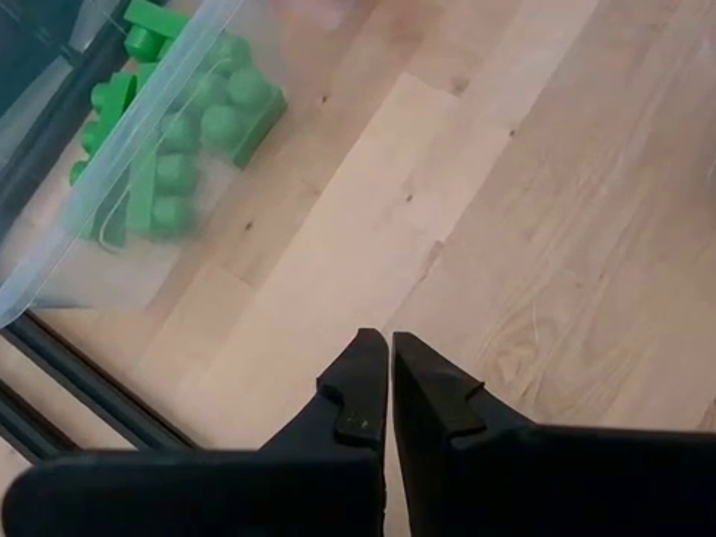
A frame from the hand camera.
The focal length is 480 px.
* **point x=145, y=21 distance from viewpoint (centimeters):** 35.7
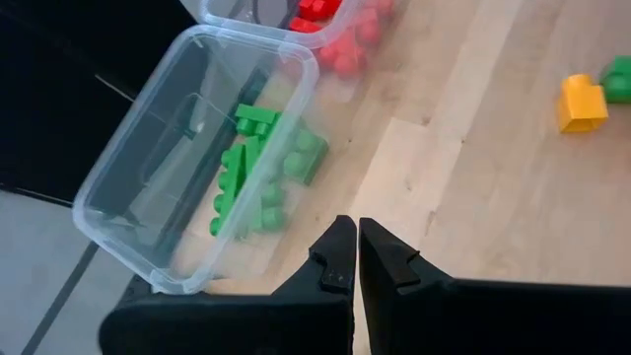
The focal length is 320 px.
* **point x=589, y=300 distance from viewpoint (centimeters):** 3.4
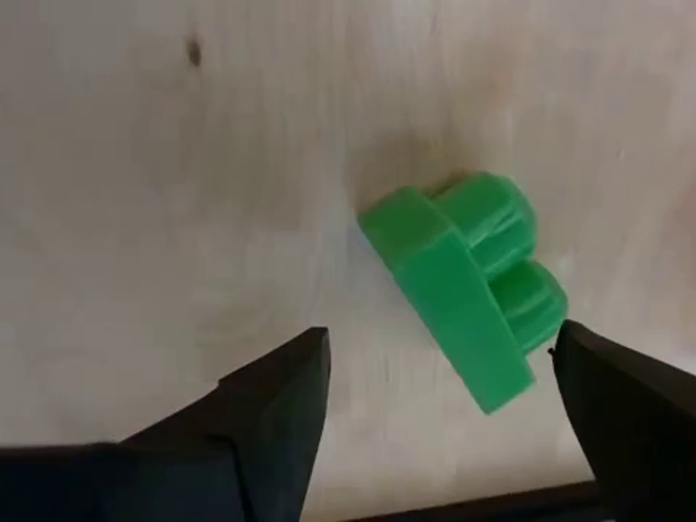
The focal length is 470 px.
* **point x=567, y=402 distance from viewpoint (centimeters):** 9.2
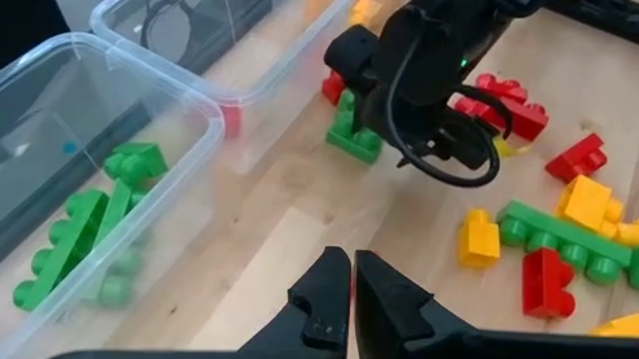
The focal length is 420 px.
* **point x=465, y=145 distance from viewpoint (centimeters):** 38.4
